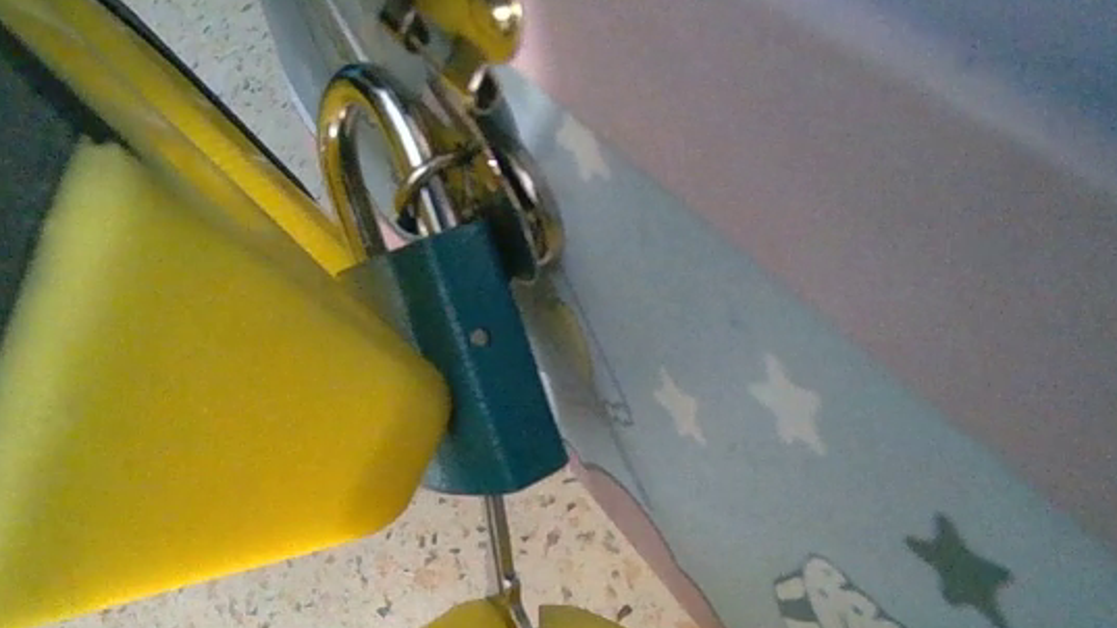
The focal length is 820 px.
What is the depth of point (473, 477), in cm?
7.8
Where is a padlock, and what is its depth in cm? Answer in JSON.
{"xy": [439, 288], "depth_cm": 7.3}
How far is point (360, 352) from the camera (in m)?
0.063
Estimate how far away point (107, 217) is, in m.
0.047
